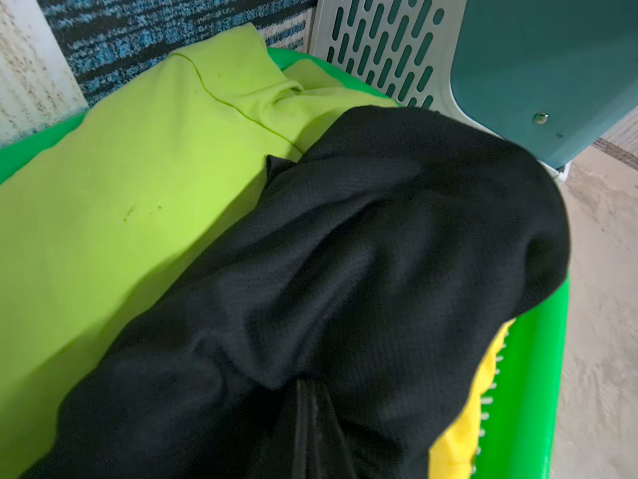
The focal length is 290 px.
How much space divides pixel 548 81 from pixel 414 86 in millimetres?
103

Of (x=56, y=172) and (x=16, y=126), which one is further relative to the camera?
(x=16, y=126)

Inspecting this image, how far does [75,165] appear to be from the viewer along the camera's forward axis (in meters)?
0.108

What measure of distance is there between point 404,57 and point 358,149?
0.188m

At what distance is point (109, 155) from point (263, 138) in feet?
0.238

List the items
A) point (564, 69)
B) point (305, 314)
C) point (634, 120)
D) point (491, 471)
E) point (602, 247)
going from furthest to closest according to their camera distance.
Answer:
point (634, 120) > point (602, 247) > point (564, 69) > point (491, 471) > point (305, 314)

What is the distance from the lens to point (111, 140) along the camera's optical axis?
0.387 ft

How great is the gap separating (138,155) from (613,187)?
52.6cm

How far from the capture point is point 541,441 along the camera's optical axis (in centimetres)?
11.2

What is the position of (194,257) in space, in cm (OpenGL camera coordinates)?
(-5.1, -0.7, -11.7)

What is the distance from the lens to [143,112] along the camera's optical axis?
0.428ft

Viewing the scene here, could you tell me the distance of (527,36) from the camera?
20.6 cm

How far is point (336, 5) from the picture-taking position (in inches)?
10.78

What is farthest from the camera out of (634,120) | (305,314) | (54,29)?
(634,120)

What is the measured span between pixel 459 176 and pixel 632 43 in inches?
7.13

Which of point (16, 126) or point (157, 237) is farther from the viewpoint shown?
point (16, 126)

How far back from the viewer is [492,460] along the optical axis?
0.115 meters

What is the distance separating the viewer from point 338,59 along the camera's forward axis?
30.4cm

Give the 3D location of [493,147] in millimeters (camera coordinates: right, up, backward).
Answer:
(73, 36, -121)

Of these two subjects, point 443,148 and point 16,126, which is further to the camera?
point 16,126

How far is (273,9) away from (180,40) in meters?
0.091

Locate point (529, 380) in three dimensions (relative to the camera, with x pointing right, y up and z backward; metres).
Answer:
(0.091, -0.057, -0.126)

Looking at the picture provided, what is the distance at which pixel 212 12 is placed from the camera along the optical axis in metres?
0.217
